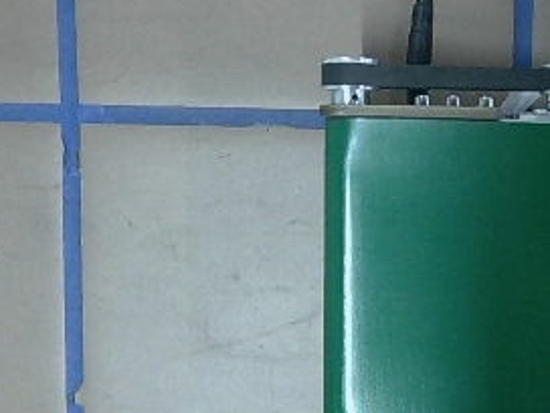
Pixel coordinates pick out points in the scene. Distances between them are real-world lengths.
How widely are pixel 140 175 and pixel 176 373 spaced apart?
10.9cm

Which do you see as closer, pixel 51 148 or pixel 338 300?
pixel 338 300

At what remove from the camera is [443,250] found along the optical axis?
41.8 cm

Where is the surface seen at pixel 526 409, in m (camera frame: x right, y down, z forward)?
(0.114, 0.093, 0.415)

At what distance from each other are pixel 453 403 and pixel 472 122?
0.422 feet

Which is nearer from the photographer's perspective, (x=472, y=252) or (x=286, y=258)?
(x=472, y=252)

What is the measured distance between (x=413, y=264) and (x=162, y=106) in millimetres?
170

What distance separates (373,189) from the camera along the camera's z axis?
42.1cm

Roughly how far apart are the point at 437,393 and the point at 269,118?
17.2cm

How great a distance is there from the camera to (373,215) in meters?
0.422

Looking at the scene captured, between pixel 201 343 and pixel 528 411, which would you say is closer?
pixel 528 411

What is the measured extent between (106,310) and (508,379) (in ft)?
0.742

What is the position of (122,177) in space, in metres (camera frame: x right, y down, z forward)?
(-0.080, -0.015, 0.518)

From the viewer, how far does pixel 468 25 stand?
47.8 centimetres

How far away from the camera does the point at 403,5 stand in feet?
1.585

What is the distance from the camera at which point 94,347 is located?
0.530 meters

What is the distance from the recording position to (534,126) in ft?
1.331

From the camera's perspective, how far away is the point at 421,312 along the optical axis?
421 mm

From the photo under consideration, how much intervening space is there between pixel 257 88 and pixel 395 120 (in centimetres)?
10.7

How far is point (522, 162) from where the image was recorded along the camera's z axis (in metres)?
0.408

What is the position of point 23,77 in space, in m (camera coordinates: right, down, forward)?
(-0.131, -0.068, 0.522)
